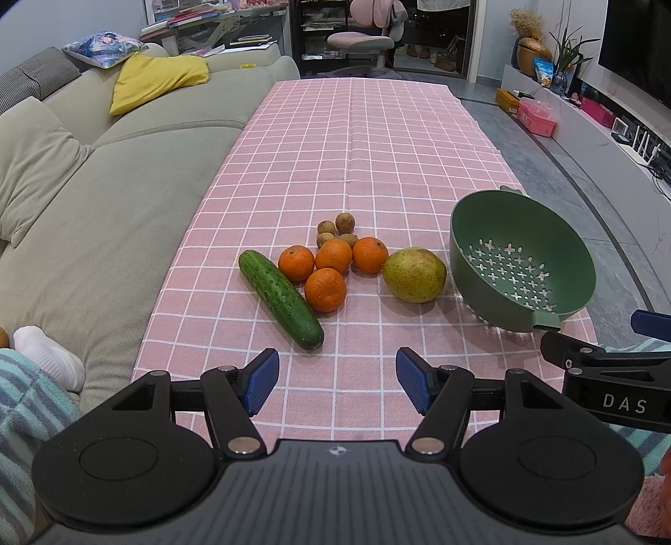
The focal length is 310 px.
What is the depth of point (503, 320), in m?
0.282
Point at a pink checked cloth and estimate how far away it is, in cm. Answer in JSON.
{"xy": [388, 152], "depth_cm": 58.0}
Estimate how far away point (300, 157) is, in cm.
57.1
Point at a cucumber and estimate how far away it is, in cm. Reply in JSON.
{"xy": [287, 305], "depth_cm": 31.9}
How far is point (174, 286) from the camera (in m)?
0.383
